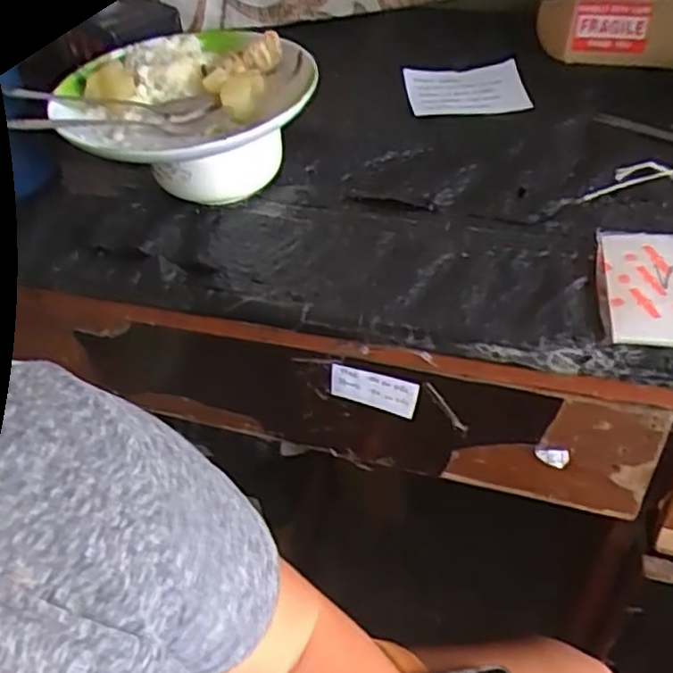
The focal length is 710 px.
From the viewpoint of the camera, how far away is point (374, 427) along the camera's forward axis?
574mm

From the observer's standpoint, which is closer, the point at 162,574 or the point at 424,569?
the point at 162,574

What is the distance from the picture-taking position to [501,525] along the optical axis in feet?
3.487

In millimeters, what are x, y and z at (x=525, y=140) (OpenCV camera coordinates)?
(172, -178, 646)

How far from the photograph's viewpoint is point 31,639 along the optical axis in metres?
0.223

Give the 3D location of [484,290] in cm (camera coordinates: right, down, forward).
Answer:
(11.0, -3.4, 52.6)

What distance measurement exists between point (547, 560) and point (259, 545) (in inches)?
31.38

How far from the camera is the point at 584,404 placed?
500 millimetres

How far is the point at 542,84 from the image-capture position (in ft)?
2.399

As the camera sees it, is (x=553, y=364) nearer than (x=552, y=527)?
Yes

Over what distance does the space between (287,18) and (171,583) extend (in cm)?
74.3

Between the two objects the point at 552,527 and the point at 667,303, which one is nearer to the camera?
the point at 667,303

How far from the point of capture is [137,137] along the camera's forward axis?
0.581 metres

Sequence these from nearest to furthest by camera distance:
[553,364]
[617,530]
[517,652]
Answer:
1. [553,364]
2. [517,652]
3. [617,530]

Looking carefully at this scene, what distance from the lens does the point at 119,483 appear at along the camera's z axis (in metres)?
0.253

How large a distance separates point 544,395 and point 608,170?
0.227 meters

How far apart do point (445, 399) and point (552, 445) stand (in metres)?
0.086

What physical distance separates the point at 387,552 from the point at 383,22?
78.0cm

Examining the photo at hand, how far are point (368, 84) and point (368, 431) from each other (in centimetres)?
38.3

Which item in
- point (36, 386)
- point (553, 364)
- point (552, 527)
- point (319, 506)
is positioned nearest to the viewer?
point (36, 386)

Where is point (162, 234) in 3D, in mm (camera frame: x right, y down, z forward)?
(-146, -85, 592)

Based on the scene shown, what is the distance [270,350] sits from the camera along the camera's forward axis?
0.554 meters

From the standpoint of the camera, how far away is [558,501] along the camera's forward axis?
55.5 centimetres
